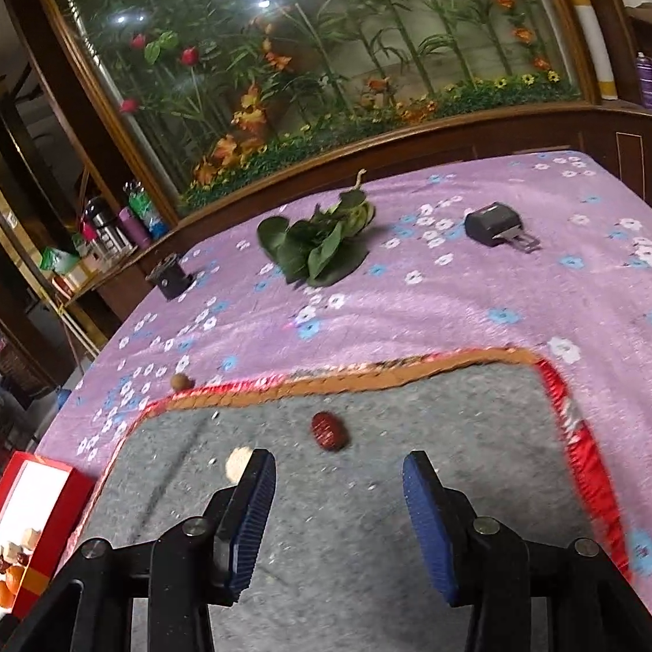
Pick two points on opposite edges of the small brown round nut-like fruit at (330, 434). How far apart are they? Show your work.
True size ≈ 2.7 cm
Edges: (319, 412), (338, 449)
Size in pixels = √((338 − 319)² + (449 − 412)²) = 42 px
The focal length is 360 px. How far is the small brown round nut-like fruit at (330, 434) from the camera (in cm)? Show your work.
Distance from the camera = focal length × true size / size in pixels = 360 × 2.7 / 42 = 23.1 cm
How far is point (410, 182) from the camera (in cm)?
48.2
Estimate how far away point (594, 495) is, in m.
0.128
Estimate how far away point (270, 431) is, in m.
0.250
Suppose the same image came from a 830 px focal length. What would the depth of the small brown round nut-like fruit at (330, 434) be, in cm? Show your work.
Distance from the camera = focal length × true size / size in pixels = 830 × 2.7 / 42 = 53.4 cm
